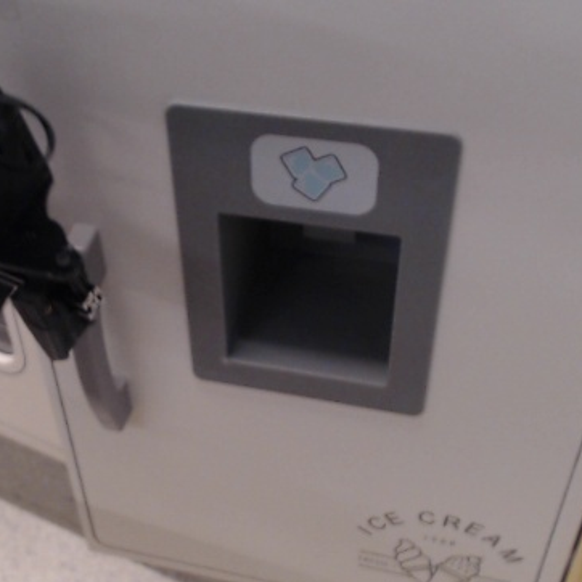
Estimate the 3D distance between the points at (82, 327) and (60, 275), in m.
0.064
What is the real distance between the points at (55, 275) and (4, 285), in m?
0.091
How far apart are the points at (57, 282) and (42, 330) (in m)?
0.026
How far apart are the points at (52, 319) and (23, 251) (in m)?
0.030
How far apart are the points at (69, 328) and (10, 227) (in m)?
0.056
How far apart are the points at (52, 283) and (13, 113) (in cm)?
6.5
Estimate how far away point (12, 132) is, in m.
0.361
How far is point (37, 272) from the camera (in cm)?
36.7
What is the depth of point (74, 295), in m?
0.378
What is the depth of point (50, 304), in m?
0.384
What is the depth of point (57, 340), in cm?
40.2
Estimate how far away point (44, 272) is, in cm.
36.5
